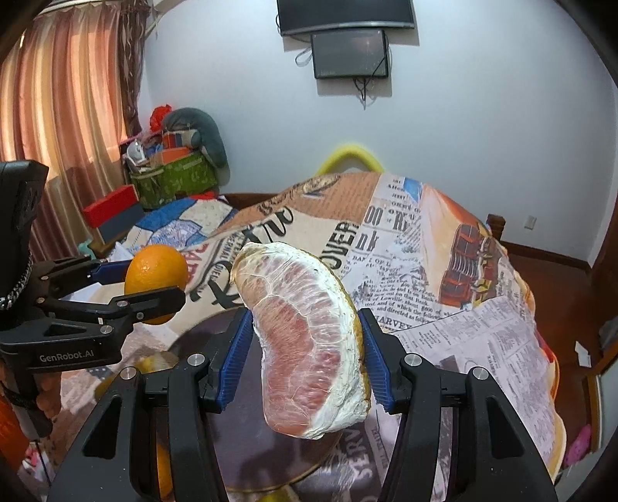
Operator: Say the depth of pixel <284, 84>.
Robot: 114.4 cm
Operator: Quick sanity check: pixel <250, 141> more than 200 cm out from the camera? Write 1 for yes and 0 for no.
Robot: 0
Operator: Depth check: is pixel <414, 71> in front of pixel <261, 412> from the camera's point of view? Write 1 for yes and 0 for no.
Robot: 0
Operator: Which is nearer in depth, pixel <173, 150> or pixel <495, 198>?
Robot: pixel <495, 198>
Operator: How much distance separates the camera from pixel <383, 163>?
Robot: 124.0 cm
Operator: How much is the distance from pixel <495, 198> to pixel <261, 412>?
Robot: 156.3 cm
Operator: Not the pixel distance, the real one: how far is pixel <250, 141> from pixel <284, 84>?
Robot: 45.4 cm
